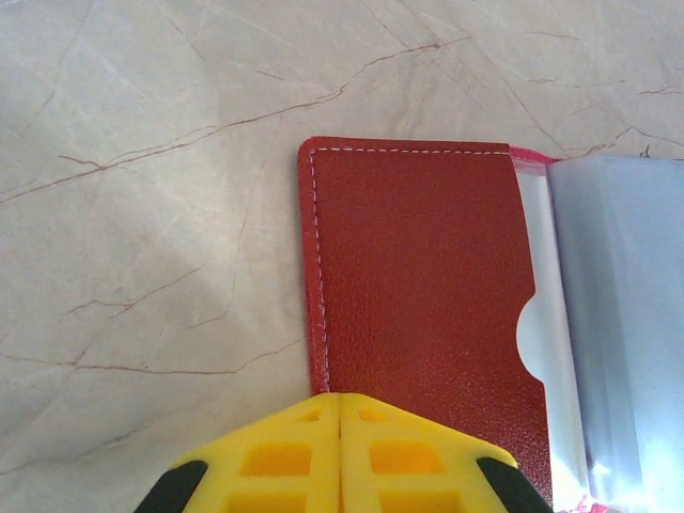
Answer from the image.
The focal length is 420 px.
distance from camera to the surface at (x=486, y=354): 10.5 cm
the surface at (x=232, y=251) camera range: 9.4 cm
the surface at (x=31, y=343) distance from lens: 7.9 cm
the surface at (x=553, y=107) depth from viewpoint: 13.7 cm
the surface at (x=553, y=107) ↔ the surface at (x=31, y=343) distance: 15.6 cm
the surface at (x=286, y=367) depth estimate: 9.5 cm
